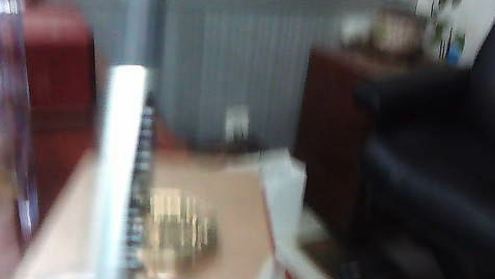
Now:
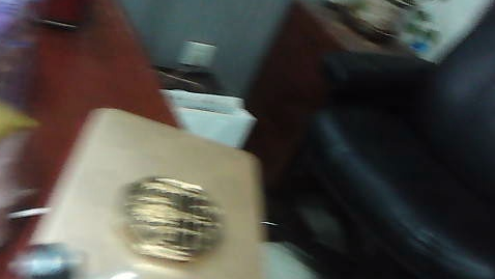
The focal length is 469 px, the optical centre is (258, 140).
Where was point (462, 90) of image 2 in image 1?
out of view
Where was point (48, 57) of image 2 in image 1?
[67, 154]
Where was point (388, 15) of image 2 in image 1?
[408, 36]
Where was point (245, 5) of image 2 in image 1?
[268, 70]
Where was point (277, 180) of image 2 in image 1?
[350, 229]
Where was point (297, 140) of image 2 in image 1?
[357, 182]
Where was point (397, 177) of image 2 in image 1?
[467, 187]
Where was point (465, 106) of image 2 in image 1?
out of view
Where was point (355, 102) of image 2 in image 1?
[400, 125]
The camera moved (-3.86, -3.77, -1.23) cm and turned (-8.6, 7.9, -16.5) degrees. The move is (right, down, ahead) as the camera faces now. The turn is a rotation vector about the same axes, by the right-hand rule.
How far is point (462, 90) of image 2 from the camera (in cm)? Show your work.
Same point in image 1: out of view, so can't triangulate
Depth by eye ≈ 129.5 cm
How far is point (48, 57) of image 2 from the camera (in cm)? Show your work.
Same point in image 1: (67, 154)
Lens distortion: small
With the camera's turn undone = (67, 154) rotated by (8.6, -7.9, 16.5) degrees = (-2, 13)
Parallax in x = -2 - 48 = -50 px
Pixels from centre = -2 - 258 = -260 px
Depth = (focal length · move right - pixels from centre · move ahead) / parallax = (469 · (-3.86) - (-260) · (-1.23)) / (-50) = (-1810.34 - 319.8) / (-50) = -2130.14 / (-50) = 42.6 cm
